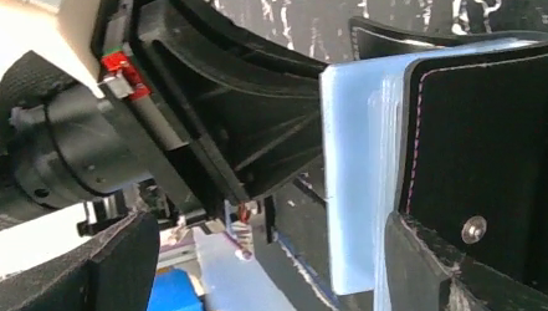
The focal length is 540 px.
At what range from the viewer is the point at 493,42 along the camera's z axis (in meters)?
0.163

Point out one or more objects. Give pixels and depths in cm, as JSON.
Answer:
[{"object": "snap button", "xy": [475, 224], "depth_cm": 16.3}, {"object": "sleeves", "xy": [353, 167], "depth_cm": 15.0}]

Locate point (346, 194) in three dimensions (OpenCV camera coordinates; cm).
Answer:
(2.1, 1.1, 15.3)

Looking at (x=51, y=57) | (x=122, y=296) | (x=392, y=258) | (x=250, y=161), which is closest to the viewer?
(x=122, y=296)

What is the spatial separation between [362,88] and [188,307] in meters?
0.793

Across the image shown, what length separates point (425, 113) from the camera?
142 mm

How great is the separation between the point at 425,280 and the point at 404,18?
0.517 ft

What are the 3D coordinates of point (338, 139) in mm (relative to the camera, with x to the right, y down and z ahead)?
(18, -4, 148)

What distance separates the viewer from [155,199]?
500mm

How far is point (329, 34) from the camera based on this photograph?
30.4cm

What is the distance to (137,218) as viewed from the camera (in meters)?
0.139

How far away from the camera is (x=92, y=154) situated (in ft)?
0.731

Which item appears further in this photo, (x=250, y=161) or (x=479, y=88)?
(x=250, y=161)

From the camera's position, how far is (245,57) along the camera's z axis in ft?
0.757

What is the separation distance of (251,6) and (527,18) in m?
0.263

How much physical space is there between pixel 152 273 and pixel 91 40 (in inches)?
3.52

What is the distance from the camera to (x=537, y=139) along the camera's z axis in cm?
16.1

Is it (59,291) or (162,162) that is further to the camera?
(162,162)
